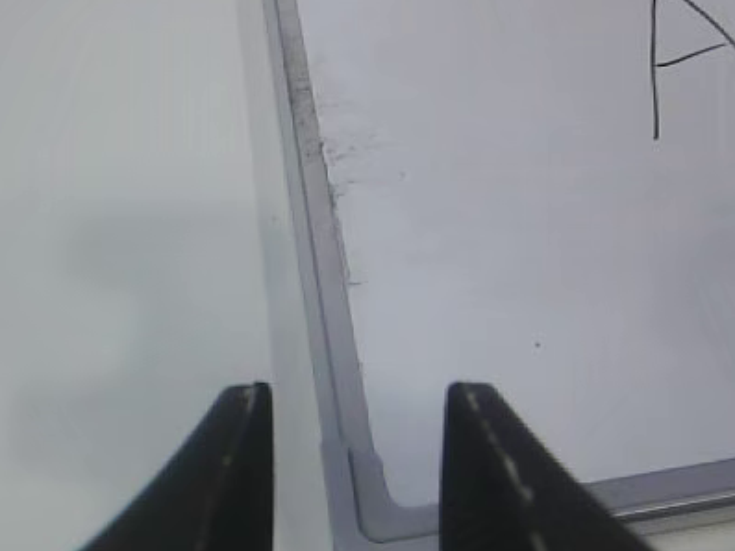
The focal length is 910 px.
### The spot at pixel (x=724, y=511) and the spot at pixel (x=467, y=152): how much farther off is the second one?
3.6 in

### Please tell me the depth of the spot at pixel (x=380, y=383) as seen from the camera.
13.1 in

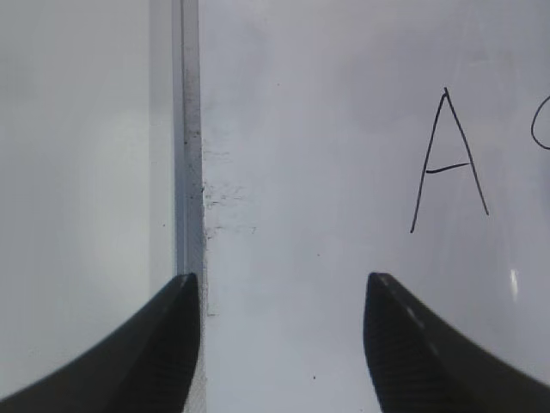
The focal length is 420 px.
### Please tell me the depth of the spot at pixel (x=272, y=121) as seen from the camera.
11.1 in

